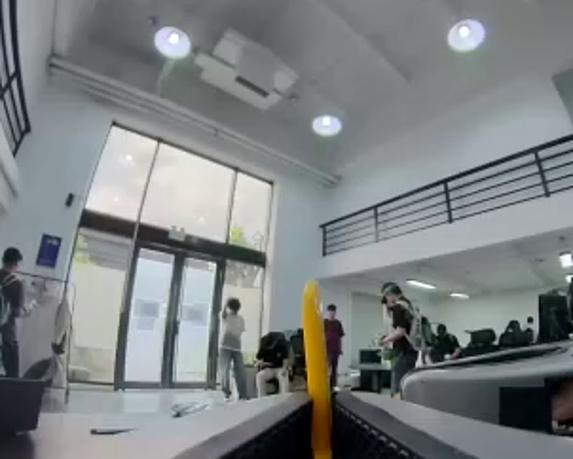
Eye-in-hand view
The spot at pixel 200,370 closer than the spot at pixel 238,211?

yes

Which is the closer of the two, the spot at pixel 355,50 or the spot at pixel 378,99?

the spot at pixel 355,50

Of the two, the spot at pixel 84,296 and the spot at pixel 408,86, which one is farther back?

the spot at pixel 408,86

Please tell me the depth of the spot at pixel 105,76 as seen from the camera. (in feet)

12.9 feet

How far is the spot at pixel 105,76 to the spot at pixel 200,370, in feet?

16.6 feet

